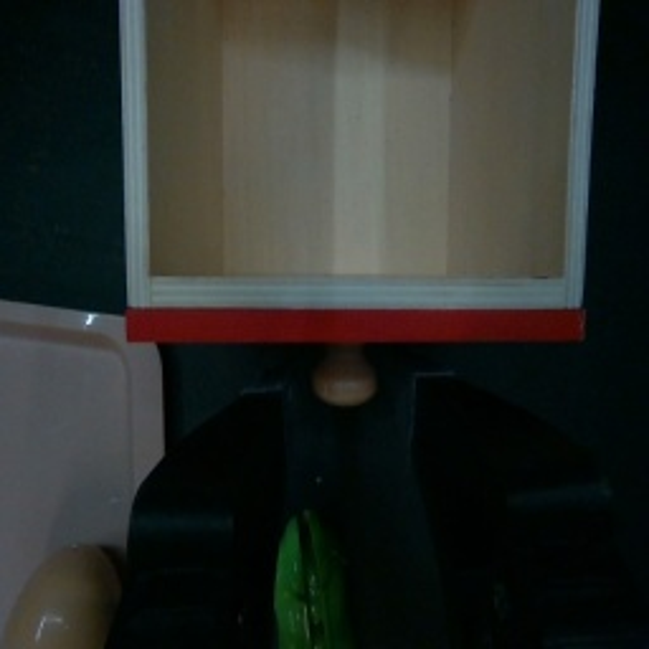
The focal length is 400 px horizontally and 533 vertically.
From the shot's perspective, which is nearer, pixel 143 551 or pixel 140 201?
pixel 143 551

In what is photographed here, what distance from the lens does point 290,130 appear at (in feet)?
0.581

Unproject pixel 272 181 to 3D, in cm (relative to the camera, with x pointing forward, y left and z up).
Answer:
(17.7, 2.3, 4.8)

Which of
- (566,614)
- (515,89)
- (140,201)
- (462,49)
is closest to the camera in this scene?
(566,614)

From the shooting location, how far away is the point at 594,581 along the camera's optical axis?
6.6 cm

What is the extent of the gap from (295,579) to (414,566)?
5.8cm

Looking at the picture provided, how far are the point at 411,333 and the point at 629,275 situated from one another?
5.79 inches

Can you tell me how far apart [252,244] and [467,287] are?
10.7cm

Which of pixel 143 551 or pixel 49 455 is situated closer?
pixel 143 551

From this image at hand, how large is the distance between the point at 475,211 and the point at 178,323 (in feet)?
0.369

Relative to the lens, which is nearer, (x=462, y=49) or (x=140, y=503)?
(x=140, y=503)

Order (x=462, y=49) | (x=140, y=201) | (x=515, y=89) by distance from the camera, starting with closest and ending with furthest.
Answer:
(x=140, y=201) → (x=515, y=89) → (x=462, y=49)

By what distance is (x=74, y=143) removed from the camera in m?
0.182

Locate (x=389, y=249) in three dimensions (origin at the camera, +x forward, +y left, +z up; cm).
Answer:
(17.7, -2.9, 2.5)

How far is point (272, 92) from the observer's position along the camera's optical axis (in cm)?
17.7

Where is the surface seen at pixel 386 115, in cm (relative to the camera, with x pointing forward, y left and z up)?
(17.6, -2.8, 7.0)

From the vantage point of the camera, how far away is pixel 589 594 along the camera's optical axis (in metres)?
0.064

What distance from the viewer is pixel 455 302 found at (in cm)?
9.7

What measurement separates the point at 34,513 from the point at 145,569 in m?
0.155

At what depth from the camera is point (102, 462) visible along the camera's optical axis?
0.596 ft

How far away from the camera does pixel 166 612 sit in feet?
0.215

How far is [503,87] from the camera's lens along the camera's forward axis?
130mm

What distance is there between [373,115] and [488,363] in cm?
9.9
